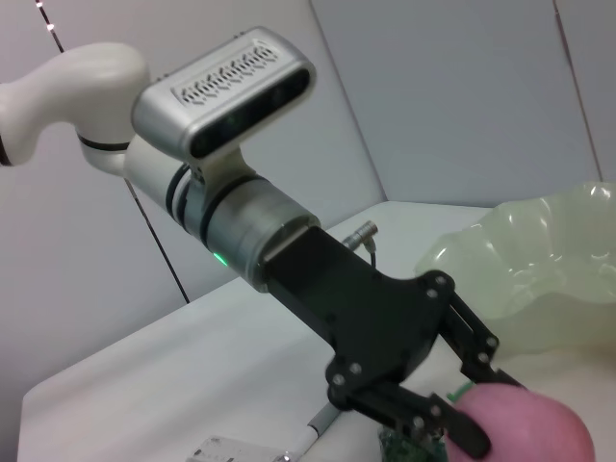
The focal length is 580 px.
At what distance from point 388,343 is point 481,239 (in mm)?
304

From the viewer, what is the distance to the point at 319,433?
0.421 m

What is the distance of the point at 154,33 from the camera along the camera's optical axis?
2.675ft

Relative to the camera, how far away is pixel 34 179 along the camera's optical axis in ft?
2.546

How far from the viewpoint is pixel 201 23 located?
0.836 metres

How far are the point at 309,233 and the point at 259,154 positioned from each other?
0.588m

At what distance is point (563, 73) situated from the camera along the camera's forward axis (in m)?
0.578

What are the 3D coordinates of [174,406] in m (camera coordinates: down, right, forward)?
(0.166, -0.134, 0.561)

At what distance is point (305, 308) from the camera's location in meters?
0.296

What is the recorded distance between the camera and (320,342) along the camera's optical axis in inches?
22.47

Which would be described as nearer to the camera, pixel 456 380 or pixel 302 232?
pixel 302 232

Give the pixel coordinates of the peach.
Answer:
[539, 433]

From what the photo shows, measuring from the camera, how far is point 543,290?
0.498 m

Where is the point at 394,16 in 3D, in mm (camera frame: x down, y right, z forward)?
(-273, 100, 741)

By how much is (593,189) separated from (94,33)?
2.120ft

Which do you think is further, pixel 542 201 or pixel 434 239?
pixel 434 239

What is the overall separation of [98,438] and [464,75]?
0.554 metres

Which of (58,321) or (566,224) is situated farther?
(58,321)
